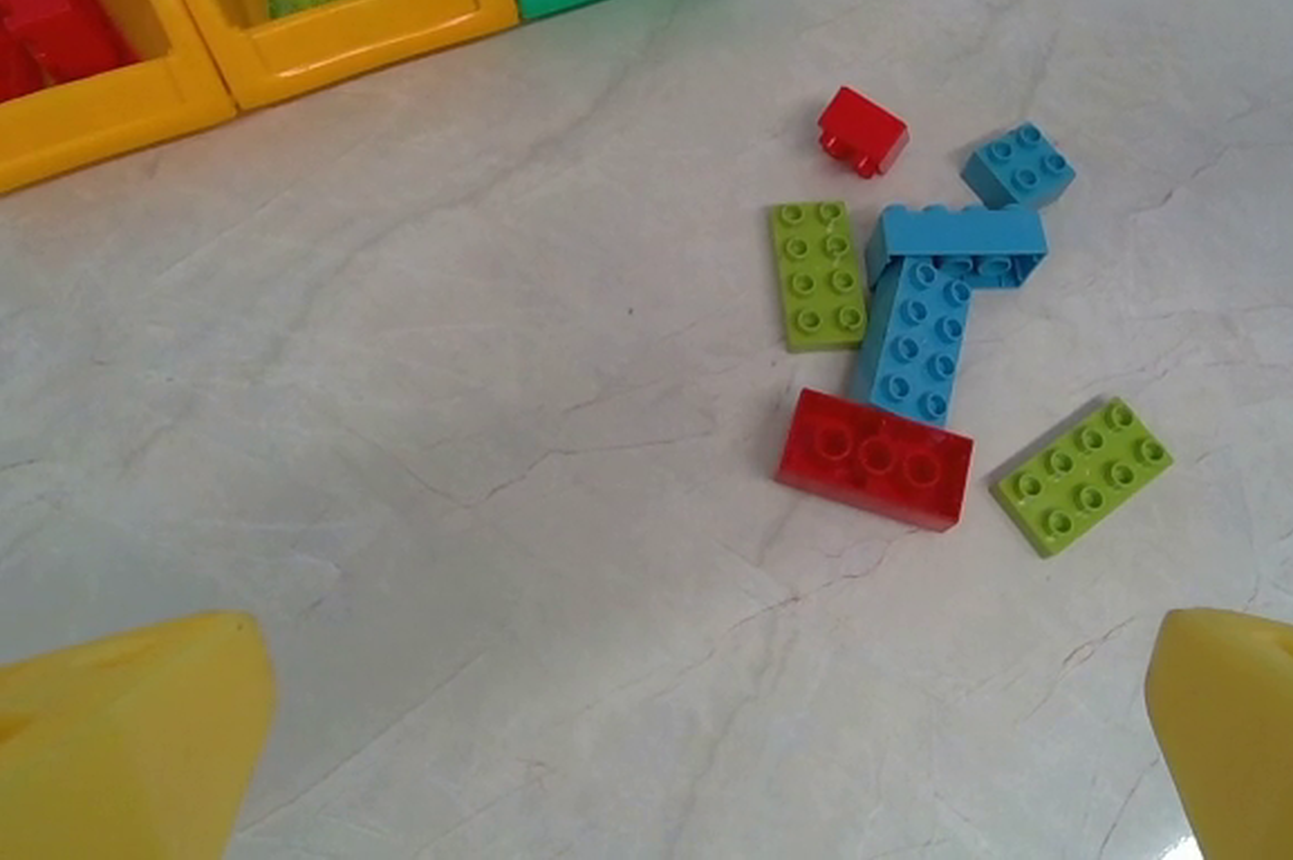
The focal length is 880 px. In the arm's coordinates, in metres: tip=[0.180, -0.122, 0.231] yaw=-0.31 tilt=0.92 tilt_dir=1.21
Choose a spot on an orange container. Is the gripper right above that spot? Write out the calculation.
Orange container: at (442, 7)
Where the gripper would land: (663, 727)
Error right in the image ≈ -0.097 m
Error up in the image ≈ 0.271 m
Image right, in the arm's axes = (cos(yaw), sin(yaw)) = (cos(-0.31), sin(-0.31)) = (0.952, -0.305)
Image up, in the arm's axes = (-sin(yaw), cos(yaw)) = (0.305, 0.952)
Move = error right × image right + error up × image up = -0.097 × (0.952, -0.305) + 0.271 × (0.305, 0.952) = (-0.010, 0.288) m
New position = tip + move = (0.180, -0.122) + (-0.010, 0.288) = (0.170, 0.166) m
Distance to move = √((-0.010)² + 0.288²) = 0.288 m
Lined up (within 0.02 m)? 0.288 ≥ 0.02, so no
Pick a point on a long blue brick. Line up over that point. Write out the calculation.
Long blue brick: at (991, 249)
Where the gripper would land: (663, 727)
Error right in the image ≈ 0.122 m
Error up in the image ≈ 0.165 m
Image right, in the arm's axes = (cos(yaw), sin(yaw)) = (cos(-0.31), sin(-0.31)) = (0.952, -0.305)
Image up, in the arm's axes = (-sin(yaw), cos(yaw)) = (0.305, 0.952)
Move = error right × image right + error up × image up = 0.122 × (0.952, -0.305) + 0.165 × (0.305, 0.952) = (0.166, 0.120) m
New position = tip + move = (0.180, -0.122) + (0.166, 0.120) = (0.346, -0.002) m
Distance to move = √(0.166² + 0.120²) = 0.205 m
Lined up before the move (within 0.02 m)? 0.205 ≥ 0.02, so no
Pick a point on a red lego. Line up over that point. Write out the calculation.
Red lego: at (866, 457)
Where the gripper would land: (663, 727)
Error right in the image ≈ 0.070 m
Error up in the image ≈ 0.086 m
Image right, in the arm's axes = (cos(yaw), sin(yaw)) = (cos(-0.31), sin(-0.31)) = (0.952, -0.305)
Image up, in the arm's axes = (-sin(yaw), cos(yaw)) = (0.305, 0.952)
Move = error right × image right + error up × image up = 0.070 × (0.952, -0.305) + 0.086 × (0.305, 0.952) = (0.093, 0.061) m
New position = tip + move = (0.180, -0.122) + (0.093, 0.061) = (0.273, -0.061) m
Distance to move = √(0.093² + 0.061²) = 0.111 m
Lined up before the move (within 0.02 m)? 0.111 ≥ 0.02, so no
